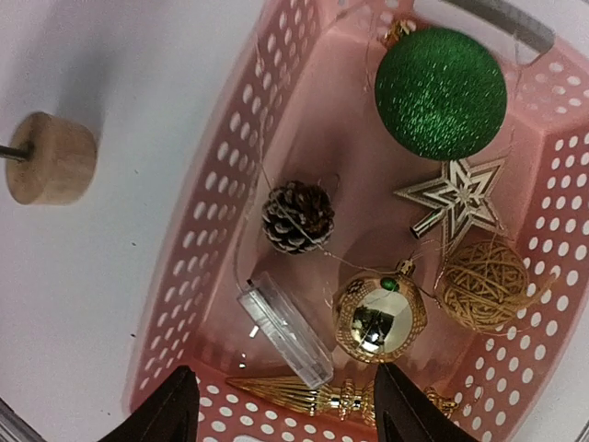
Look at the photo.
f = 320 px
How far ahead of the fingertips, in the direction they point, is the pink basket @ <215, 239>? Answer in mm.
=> Approximately 99 mm.
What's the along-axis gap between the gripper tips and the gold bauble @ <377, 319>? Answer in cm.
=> About 5.9 cm.
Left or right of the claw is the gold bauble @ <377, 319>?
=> Going by the photo, right.
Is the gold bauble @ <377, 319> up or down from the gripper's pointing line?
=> To aim directly at the gold bauble @ <377, 319>, the end effector must shift, in its own frame, down.
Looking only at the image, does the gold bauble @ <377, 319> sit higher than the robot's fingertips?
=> Yes.
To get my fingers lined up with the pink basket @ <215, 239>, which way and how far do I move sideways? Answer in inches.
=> For the pink basket @ <215, 239>: 1.6 in to the left.
